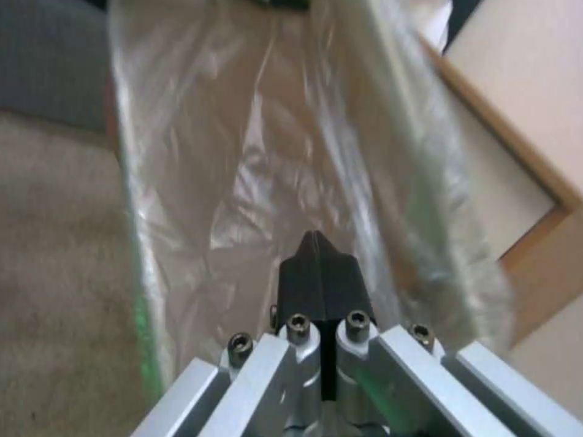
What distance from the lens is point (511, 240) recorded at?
12.55 inches

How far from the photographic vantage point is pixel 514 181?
32.1 centimetres

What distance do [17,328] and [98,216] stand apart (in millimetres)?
177

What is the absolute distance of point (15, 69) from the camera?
1.582ft

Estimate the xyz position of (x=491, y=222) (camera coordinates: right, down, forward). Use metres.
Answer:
(0.227, 0.003, 0.335)

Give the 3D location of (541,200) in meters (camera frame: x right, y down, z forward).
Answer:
(0.255, -0.014, 0.301)

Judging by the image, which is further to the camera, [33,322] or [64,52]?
[64,52]

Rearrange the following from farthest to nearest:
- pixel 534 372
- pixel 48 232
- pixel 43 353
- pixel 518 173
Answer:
pixel 534 372
pixel 48 232
pixel 43 353
pixel 518 173

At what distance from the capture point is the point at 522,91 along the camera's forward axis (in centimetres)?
62.0

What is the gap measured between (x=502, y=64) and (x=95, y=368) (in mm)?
878

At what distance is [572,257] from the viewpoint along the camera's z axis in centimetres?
36.8

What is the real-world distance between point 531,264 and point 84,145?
2.385 ft

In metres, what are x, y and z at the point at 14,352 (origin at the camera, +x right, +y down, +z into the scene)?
(-0.339, 0.123, 0.362)

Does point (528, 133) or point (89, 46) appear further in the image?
point (528, 133)

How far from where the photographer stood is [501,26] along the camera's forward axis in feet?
2.192

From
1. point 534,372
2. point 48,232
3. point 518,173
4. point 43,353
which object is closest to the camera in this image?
point 518,173

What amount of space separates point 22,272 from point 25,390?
5.05 inches

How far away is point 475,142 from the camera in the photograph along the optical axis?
35.8 centimetres

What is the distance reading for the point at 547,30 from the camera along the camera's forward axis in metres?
0.598

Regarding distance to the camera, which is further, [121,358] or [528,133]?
[528,133]

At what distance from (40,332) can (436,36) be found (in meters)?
0.875

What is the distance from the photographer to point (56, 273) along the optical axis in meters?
0.433

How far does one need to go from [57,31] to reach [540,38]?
89.3 centimetres
